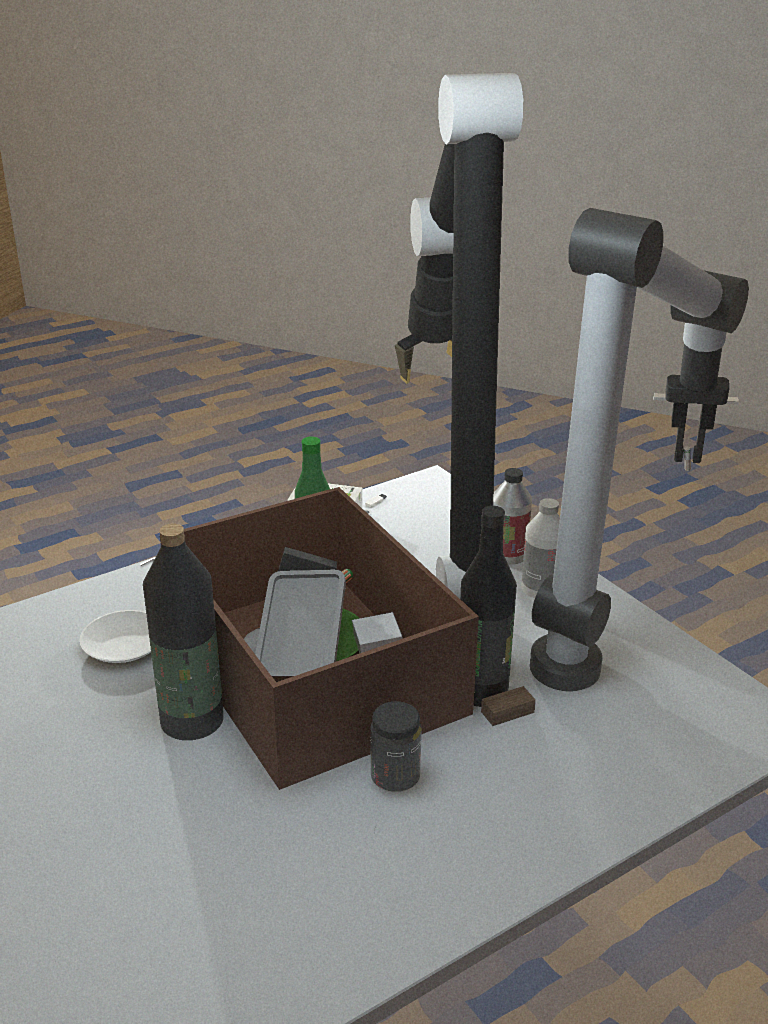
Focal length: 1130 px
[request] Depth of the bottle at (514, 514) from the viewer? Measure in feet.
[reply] 6.1
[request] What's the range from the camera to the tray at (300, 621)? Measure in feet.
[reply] 5.2
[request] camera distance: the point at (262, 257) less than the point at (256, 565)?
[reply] no
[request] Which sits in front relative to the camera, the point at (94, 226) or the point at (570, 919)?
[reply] point at (570, 919)
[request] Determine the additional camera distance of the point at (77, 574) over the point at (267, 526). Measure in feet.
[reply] 5.4
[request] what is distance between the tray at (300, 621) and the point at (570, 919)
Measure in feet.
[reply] 3.7
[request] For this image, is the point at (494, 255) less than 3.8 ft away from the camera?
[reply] no
